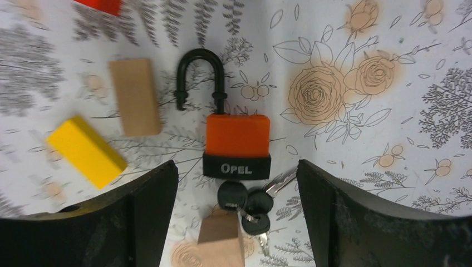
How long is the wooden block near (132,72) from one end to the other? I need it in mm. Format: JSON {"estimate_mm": 49}
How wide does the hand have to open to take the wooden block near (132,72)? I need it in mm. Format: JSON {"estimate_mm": 25}
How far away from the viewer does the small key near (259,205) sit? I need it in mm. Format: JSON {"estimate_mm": 185}
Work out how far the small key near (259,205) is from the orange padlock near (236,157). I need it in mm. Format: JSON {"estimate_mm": 51}
